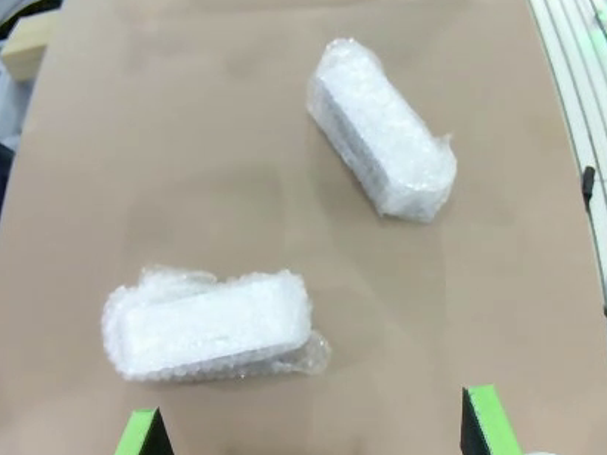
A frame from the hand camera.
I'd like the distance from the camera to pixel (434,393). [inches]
I'd estimate 16.7 in.
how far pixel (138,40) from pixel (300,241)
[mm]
That's roughly 324 mm.
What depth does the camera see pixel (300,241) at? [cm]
I'd estimate 48.3 cm.
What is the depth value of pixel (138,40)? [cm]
About 59.3 cm.
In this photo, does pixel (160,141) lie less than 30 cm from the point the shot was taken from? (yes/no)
No
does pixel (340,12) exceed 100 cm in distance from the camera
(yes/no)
No
